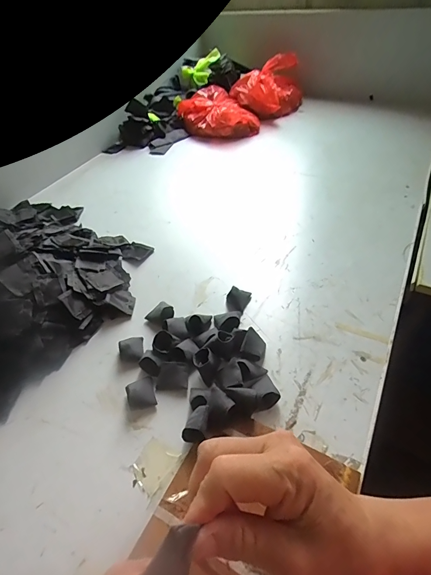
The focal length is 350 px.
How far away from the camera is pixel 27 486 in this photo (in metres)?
0.395

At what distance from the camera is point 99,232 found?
754 millimetres

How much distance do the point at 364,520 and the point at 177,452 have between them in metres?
0.269

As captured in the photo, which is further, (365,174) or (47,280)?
(365,174)

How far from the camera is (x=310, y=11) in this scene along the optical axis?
3.734 feet

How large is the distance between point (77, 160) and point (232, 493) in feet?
3.718

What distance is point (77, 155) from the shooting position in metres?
1.078

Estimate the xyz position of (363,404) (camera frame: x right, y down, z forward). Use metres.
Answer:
(0.186, 0.147, 0.438)

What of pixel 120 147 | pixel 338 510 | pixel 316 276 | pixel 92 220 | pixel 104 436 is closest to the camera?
pixel 338 510

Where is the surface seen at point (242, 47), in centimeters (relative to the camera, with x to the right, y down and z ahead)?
(10.0, -88.9, 129.0)

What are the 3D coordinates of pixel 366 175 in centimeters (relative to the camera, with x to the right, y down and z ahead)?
(34.4, -25.3, 78.9)

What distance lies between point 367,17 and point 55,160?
1.000 meters

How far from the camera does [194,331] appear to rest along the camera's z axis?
521 millimetres

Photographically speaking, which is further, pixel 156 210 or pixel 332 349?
pixel 156 210

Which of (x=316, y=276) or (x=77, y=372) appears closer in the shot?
(x=77, y=372)

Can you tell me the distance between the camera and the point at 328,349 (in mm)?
499

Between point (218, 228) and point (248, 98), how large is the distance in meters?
0.590

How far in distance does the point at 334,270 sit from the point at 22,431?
52.9 centimetres

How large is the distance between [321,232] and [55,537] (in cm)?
61.5

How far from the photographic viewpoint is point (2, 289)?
0.504 m

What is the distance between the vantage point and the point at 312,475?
0.172m

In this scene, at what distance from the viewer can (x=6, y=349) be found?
48.0cm

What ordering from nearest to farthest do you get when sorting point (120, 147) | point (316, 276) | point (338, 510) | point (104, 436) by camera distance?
point (338, 510) < point (104, 436) < point (316, 276) < point (120, 147)
